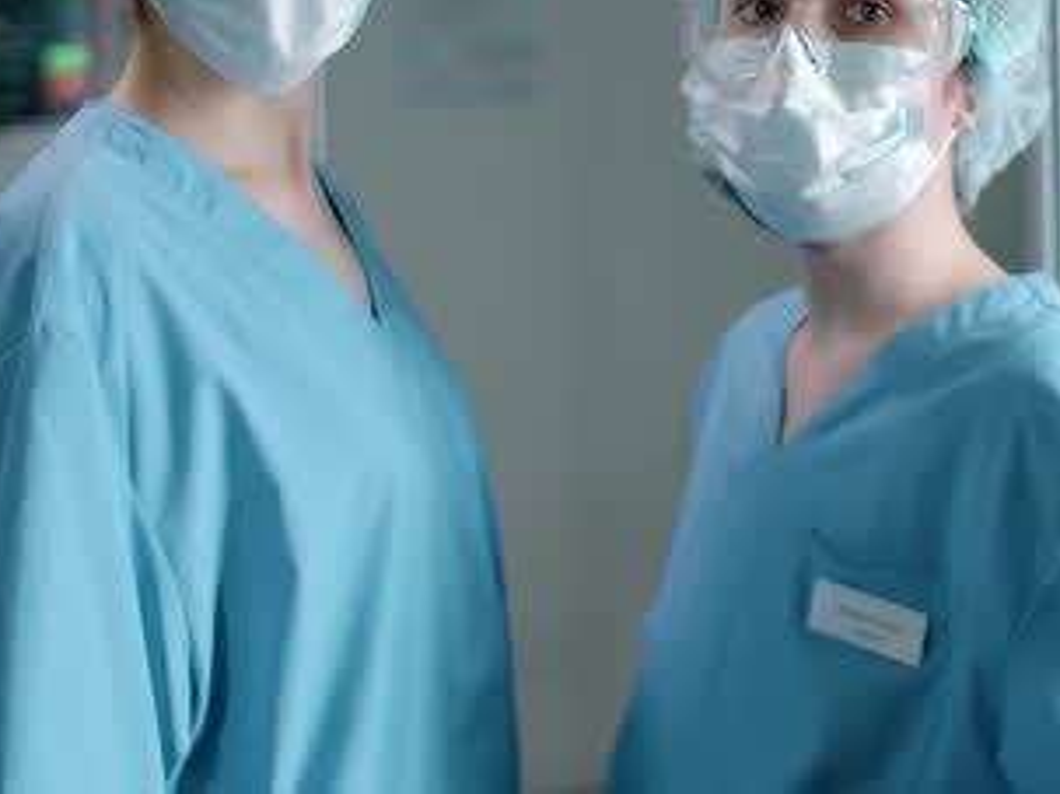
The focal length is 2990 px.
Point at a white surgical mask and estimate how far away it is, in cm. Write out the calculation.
Pixel: (813, 134)
Opposite edges: (690, 110), (942, 155)
Size in pixels = √((942 − 690)² + (155 − 110)²) = 256 px
Actual size ≈ 13.5 cm
Depth = focal length × actual size ÷ size in pixels = 2990 × 13.5 ÷ 256 = 157.7 cm
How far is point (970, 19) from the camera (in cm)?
161.3
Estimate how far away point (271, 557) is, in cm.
148.7
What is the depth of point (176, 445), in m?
1.473
